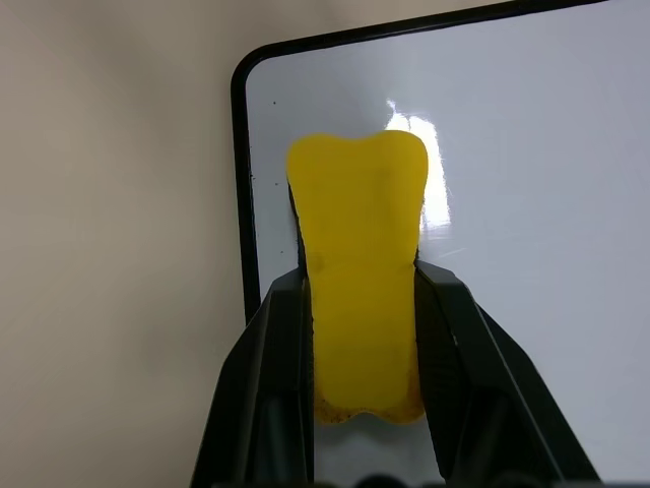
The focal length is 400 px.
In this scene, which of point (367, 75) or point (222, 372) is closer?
point (222, 372)

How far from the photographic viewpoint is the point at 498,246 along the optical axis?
0.349ft

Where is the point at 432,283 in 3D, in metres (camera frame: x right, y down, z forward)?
(0.023, 0.008, 0.081)

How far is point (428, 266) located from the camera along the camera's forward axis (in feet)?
0.301

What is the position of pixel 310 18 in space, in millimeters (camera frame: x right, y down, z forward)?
(-3, -68, 120)

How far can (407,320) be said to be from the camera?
8.8cm

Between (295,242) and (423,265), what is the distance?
0.034 metres

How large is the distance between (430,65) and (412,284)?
0.210 ft

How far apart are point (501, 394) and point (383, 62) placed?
9.1cm

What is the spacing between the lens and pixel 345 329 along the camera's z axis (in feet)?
0.288

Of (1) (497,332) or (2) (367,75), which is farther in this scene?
(2) (367,75)

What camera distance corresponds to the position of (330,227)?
0.093 m

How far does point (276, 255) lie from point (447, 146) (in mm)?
56

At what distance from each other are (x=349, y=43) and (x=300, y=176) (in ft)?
0.155

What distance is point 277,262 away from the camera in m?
0.106

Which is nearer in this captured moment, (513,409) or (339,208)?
(513,409)

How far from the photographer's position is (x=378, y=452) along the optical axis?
9.5 cm

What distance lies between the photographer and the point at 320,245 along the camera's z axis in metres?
0.092

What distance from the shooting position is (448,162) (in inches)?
4.34

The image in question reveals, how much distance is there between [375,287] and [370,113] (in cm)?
5.2

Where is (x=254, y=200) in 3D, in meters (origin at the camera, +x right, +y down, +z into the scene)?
(-0.018, -0.012, 0.109)
